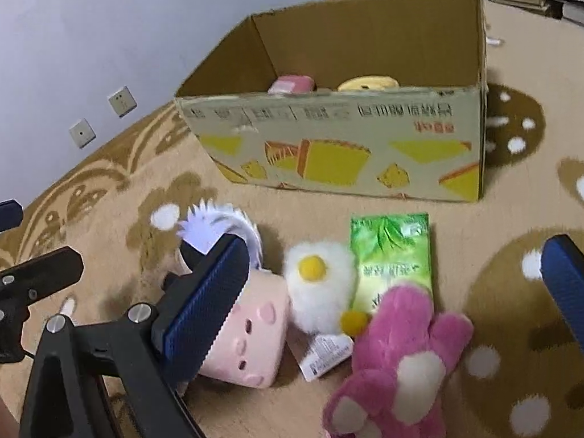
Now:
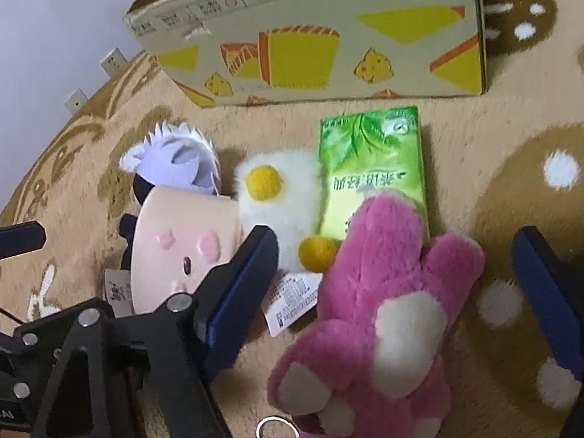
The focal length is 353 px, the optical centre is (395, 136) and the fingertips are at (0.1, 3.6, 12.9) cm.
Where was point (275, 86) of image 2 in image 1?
[307, 179]
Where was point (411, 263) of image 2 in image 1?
[423, 332]
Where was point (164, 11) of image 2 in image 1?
[218, 106]
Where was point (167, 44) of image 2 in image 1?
[214, 130]
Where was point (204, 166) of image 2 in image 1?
[250, 243]
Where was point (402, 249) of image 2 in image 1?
[418, 322]
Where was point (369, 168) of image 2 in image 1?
[391, 261]
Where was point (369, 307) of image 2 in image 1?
[393, 361]
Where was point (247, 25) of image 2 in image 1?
[293, 132]
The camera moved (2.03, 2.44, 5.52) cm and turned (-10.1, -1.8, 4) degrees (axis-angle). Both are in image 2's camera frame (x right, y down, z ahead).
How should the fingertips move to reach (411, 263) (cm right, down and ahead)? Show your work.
In image 1: (423, 332)
Lens distortion: too large to triangulate
Estimated depth ≈ 12.4 cm
Right of the camera ≈ 0.6 cm
Down from the camera ≈ 4.7 cm
From the fingertips = (right, down, depth) − fingertips = (0.6, 4.7, 12.4) − (0.1, 3.6, 12.9) = (0.5, 1.1, -0.5) cm
If I closed now, would that point be between the fingertips? yes
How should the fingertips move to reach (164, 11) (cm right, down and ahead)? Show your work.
In image 1: (218, 106)
Lens distortion: too large to triangulate
Estimated depth ≈ 17.6 cm
Right of the camera ≈ -14.5 cm
Down from the camera ≈ -7.9 cm
From the fingertips = (right, down, depth) − fingertips = (-14.5, -7.9, 17.6) − (0.1, 3.6, 12.9) = (-14.6, -11.5, 4.7) cm
If I closed now, would that point be between the fingertips? no
